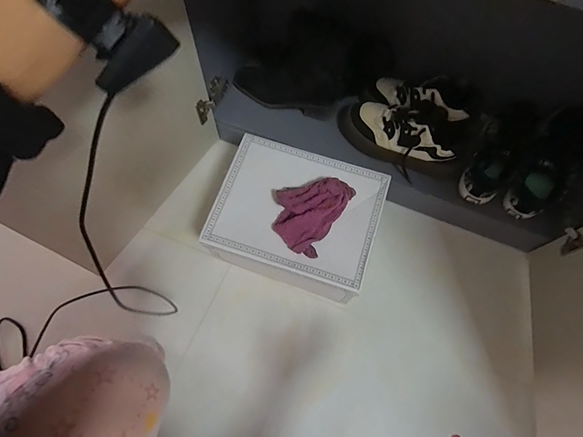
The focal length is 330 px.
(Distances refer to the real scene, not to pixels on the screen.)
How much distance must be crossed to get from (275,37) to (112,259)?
0.573m

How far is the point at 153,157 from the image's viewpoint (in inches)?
25.31

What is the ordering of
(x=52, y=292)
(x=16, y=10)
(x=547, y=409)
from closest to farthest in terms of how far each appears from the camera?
1. (x=16, y=10)
2. (x=547, y=409)
3. (x=52, y=292)

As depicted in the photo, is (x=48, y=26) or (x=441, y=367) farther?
(x=441, y=367)

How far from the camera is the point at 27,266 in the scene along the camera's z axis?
0.650 metres

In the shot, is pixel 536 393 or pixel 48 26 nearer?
pixel 48 26

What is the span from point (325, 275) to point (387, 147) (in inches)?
12.19

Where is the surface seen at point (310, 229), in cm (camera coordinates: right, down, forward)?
(3.4, 2.0, 57.5)

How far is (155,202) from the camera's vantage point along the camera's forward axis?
725mm

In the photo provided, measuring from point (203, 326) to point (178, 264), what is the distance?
0.461 ft

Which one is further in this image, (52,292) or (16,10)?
(52,292)

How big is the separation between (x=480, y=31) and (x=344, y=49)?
28.0cm

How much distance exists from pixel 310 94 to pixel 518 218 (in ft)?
1.738

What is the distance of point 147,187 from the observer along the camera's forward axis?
0.673m

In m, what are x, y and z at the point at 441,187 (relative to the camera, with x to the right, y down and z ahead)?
(0.322, -0.065, 0.706)

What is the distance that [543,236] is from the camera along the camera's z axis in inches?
26.30

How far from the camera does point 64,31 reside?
23.6 centimetres

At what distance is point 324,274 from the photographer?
0.564 m

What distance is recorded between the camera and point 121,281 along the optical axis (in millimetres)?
688

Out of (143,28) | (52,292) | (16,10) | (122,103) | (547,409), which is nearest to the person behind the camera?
(16,10)

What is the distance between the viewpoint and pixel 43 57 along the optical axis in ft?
0.776

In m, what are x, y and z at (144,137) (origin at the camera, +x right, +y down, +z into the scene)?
(-0.261, -0.144, 0.601)

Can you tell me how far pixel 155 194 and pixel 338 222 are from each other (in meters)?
0.391
